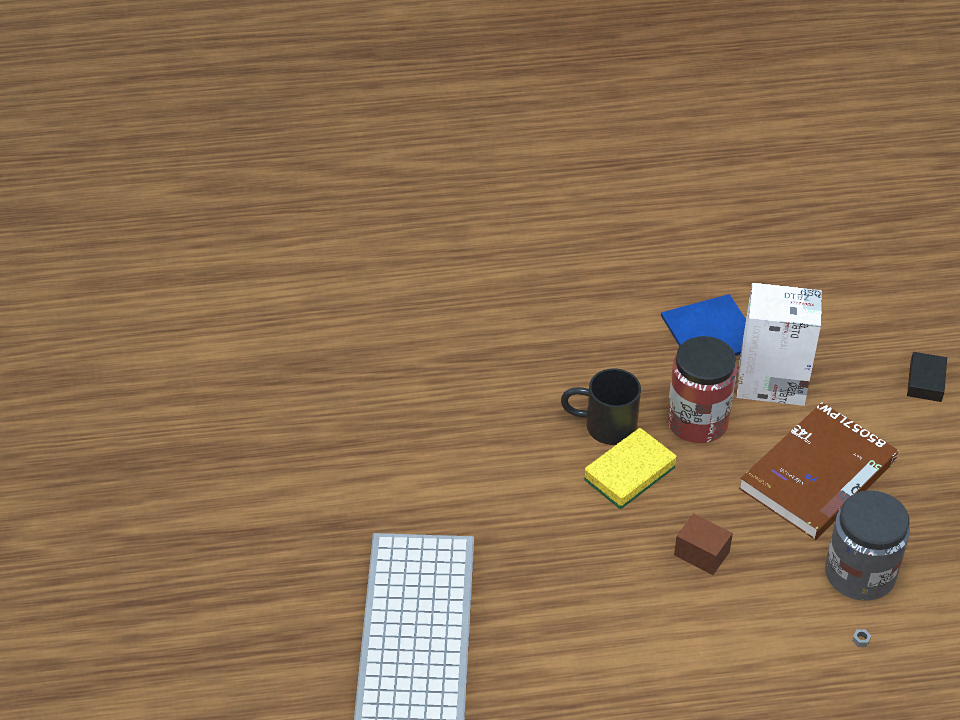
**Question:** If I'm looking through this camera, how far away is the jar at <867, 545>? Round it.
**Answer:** Around 2.1 metres.

